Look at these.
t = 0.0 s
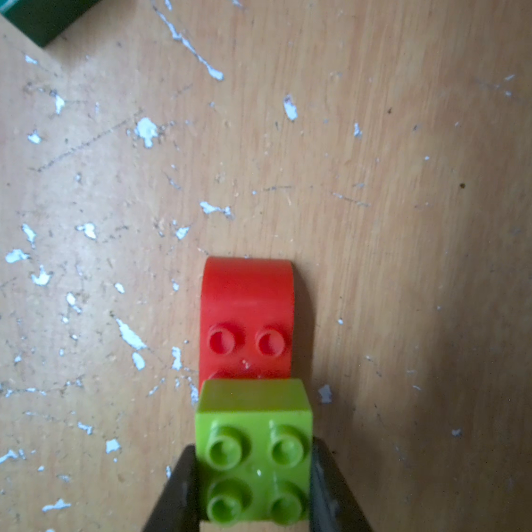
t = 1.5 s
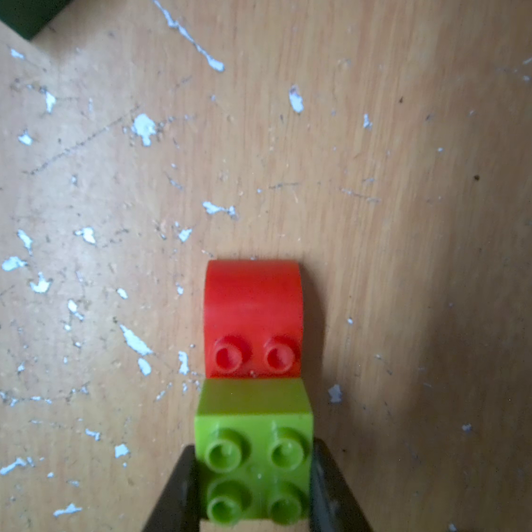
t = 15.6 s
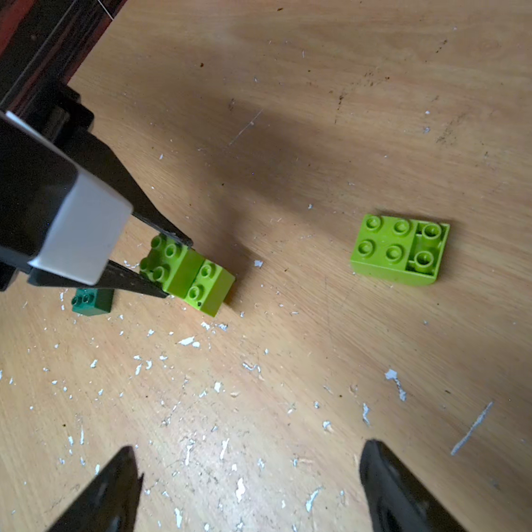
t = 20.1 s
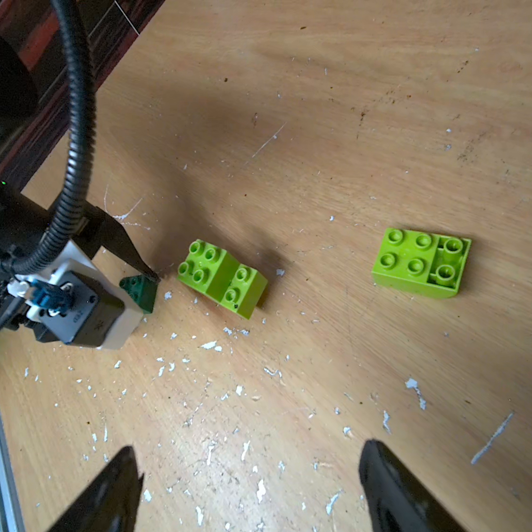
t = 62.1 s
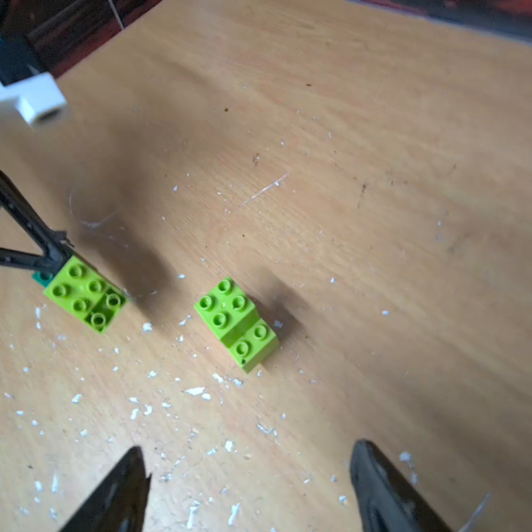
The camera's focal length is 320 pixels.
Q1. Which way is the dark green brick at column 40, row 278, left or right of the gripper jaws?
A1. Easy: left.

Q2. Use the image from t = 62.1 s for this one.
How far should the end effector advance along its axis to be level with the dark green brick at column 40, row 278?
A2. Around 0.140 m to go.

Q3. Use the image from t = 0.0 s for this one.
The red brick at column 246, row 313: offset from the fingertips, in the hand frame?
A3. Estimate: 0.000 m right, 0.031 m up and 0.027 m forward.

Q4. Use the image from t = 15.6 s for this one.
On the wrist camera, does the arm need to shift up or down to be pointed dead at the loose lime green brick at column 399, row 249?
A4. Should be up.

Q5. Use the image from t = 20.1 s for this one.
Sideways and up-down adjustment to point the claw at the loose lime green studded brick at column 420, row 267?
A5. 0.104 m right and 0.010 m up in the end effector's frame.

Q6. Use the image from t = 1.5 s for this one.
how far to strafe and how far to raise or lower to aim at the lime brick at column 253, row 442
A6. Correction is 0.002 m right and 0.016 m up.

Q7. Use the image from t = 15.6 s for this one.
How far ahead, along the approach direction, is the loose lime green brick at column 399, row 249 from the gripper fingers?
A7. 0.108 m forward.

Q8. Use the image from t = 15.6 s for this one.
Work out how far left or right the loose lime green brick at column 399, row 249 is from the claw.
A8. Just about 0.088 m right.

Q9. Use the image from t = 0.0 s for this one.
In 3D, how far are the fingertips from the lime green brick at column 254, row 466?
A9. 0.012 m.

